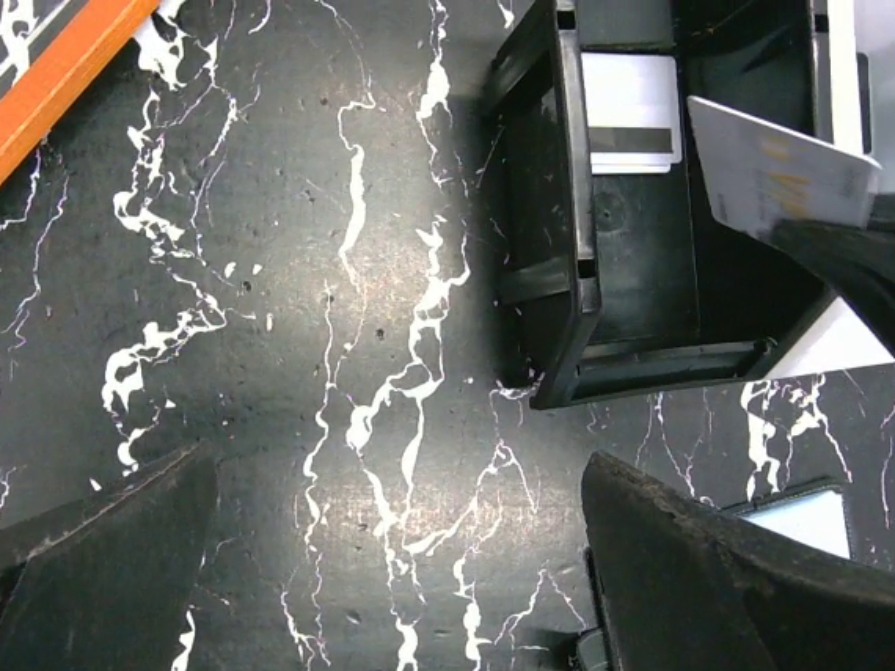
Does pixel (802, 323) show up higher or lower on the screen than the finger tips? higher
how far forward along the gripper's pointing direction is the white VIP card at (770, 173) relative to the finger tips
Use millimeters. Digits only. 89
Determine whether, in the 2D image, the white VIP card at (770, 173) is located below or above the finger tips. above
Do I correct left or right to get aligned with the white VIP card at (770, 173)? right
